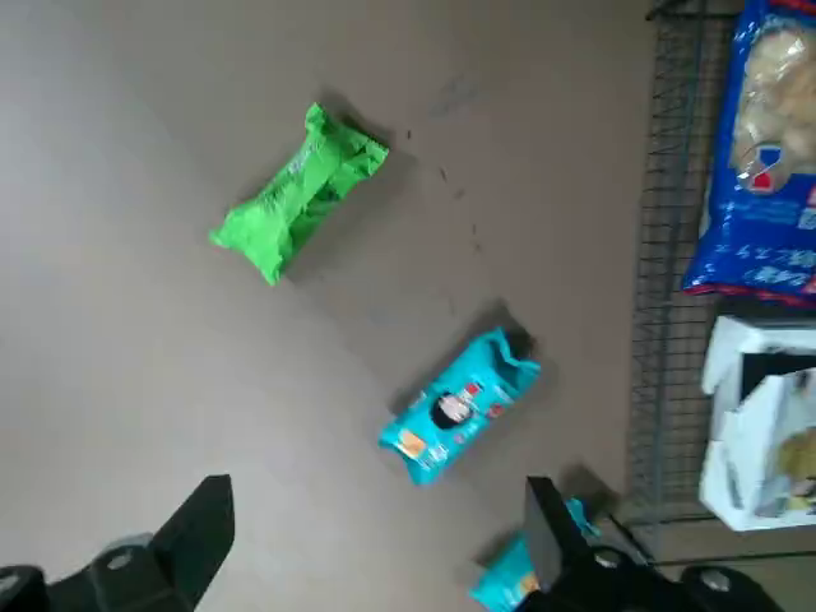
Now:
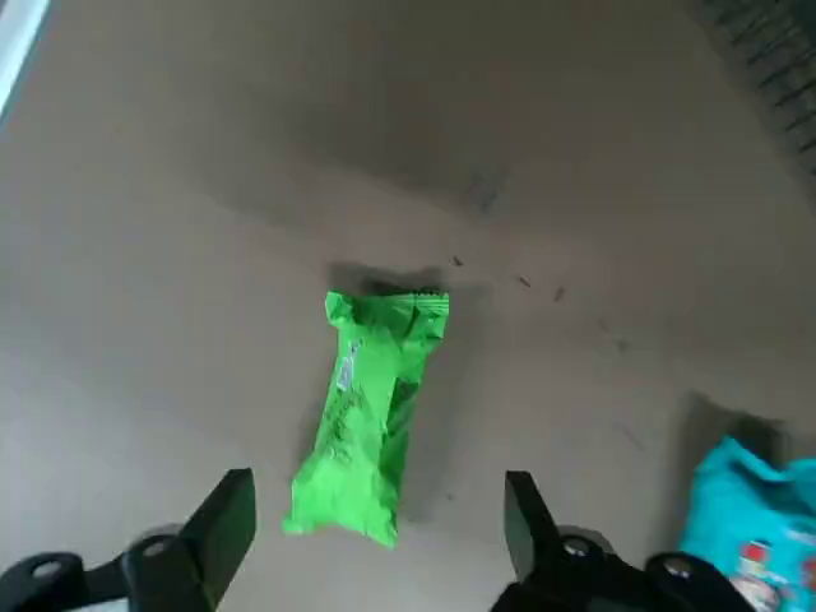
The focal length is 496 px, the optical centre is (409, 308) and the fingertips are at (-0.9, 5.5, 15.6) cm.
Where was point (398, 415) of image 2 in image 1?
[318, 207]
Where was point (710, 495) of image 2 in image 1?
[470, 351]
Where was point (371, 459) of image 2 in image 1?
[287, 220]
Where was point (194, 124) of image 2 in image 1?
out of view
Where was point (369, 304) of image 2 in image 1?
[336, 127]
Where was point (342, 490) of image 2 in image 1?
[258, 230]
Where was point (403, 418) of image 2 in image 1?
[321, 211]
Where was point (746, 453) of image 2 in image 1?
[504, 342]
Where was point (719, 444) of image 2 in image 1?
[493, 330]
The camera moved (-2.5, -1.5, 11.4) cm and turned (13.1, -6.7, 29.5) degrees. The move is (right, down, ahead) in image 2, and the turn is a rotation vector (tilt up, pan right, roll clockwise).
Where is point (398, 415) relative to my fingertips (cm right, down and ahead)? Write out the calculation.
Match in image 1: (318, 207)
Lens distortion: small
Without the rotation = (318, 207) rotated by (-13.1, 6.7, -29.5) degrees = (367, 359)
Shift in y = 359 − 415 = -56 px
Pixels from centre = 359 − 308 = 51 px
Depth = (focal length × move down − pixels from centre × move ahead) ÷ shift = (496 × (-1.5) − 51 × 11.4) ÷ (-56) = (-744 − 581.4) ÷ (-56) = -1325.4 ÷ (-56) = 23.7 cm
Right of the camera = (x − centre x) × depth ÷ focal length = (398 − 409) × 23.7 ÷ 496 = -0.5 cm
Down from the camera = (y − centre y) × depth ÷ focal length = (415 − 308) × 23.7 ÷ 496 = 5.1 cm
From the fingertips = (right, down, depth) − fingertips = (-0.5, 5.1, 23.7) − (-0.9, 5.5, 15.6) = (0.4, -0.4, 8.1) cm
Between the fingers? no
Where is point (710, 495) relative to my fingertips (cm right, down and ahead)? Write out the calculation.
Match in image 1: (470, 351)
Lens distortion: small
Without the rotation = (470, 351) rotated by (-13.1, 6.7, -29.5) degrees = (575, 413)
Shift in x = 575 − 710 = -135 px
Pixels from centre = 575 − 409 = 166 px
Depth = (focal length × move right − pixels from centre × move ahead) ÷ shift = (496 × (-2.5) − 166 × 11.4) ÷ (-135) = (-1240 − 1892.4) ÷ (-135) = -3132.4 ÷ (-135) = 23.2 cm
Right of the camera ≈ 14.3 cm
Down from the camera ≈ 8.9 cm
From the fingertips = (right, down, depth) − fingertips = (14.3, 8.9, 23.2) − (-0.9, 5.5, 15.6) = (15.2, 3.4, 7.6) cm
Between the fingers? no
